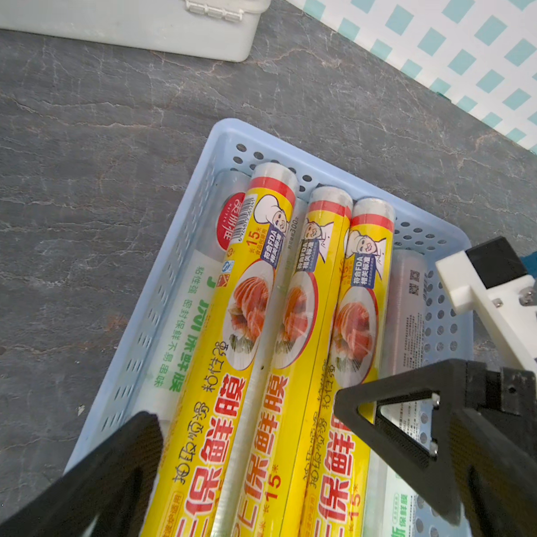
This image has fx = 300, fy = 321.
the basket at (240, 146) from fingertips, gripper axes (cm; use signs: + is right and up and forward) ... -5, 6, 19
